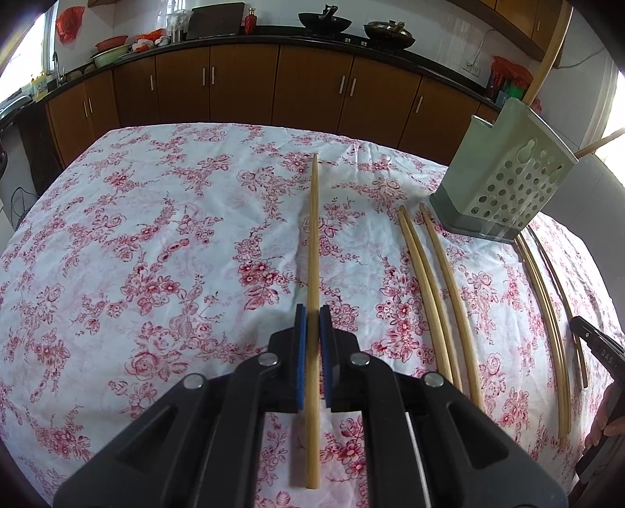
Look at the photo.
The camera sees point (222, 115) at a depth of 1166 millimetres.
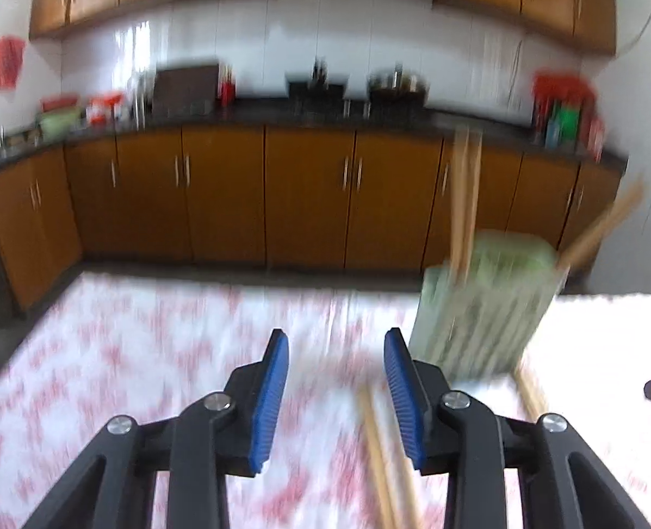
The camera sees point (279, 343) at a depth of 109 millimetres.
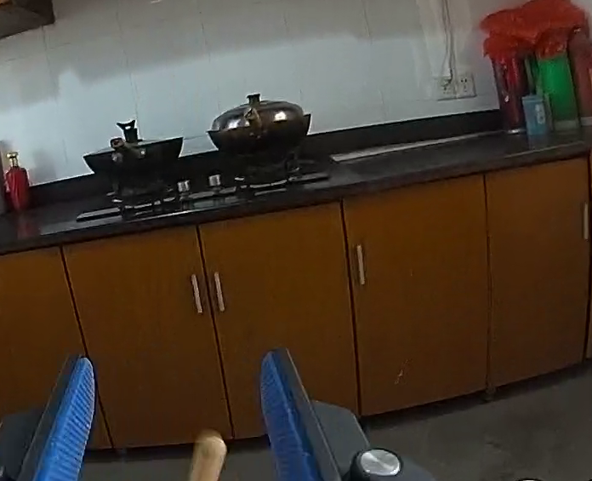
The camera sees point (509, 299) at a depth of 1482 millimetres.
